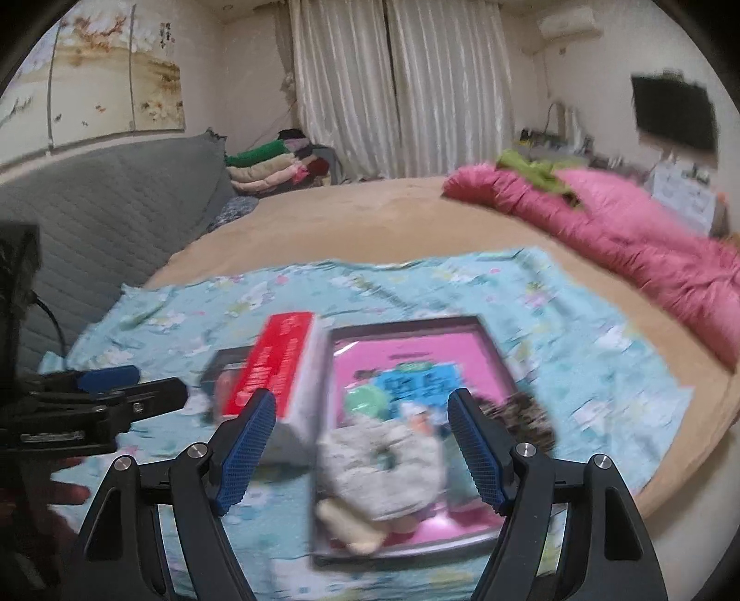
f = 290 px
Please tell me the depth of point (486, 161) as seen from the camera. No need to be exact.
~101 in

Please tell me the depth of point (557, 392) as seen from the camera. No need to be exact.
~12 in

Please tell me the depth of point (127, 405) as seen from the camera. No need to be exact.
~4 in

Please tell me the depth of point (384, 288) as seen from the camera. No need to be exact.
~22 in

